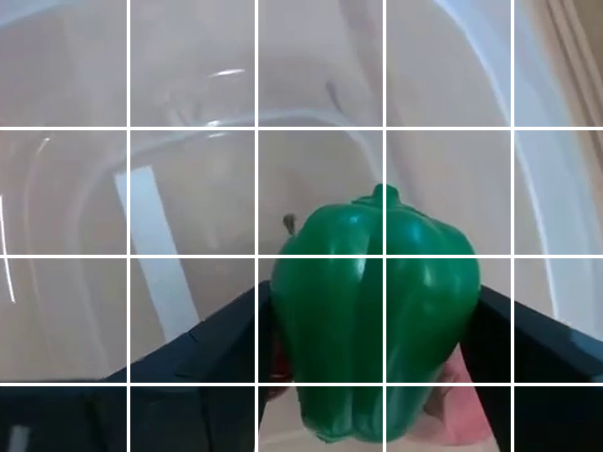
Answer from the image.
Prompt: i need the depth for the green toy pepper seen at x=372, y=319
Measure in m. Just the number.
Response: 0.078

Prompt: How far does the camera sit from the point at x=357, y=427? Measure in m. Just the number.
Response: 0.087

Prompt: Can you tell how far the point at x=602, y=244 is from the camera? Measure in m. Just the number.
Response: 0.128

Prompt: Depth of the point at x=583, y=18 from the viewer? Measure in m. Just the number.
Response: 0.126

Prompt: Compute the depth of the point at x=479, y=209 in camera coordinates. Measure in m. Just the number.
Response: 0.130

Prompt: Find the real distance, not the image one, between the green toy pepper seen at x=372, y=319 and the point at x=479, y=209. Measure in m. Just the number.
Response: 0.073

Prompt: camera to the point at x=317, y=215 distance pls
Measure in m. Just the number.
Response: 0.085

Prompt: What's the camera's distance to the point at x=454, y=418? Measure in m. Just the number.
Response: 0.107

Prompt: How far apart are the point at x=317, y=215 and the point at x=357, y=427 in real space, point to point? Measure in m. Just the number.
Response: 0.047

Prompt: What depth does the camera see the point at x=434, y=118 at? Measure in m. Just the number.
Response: 0.130

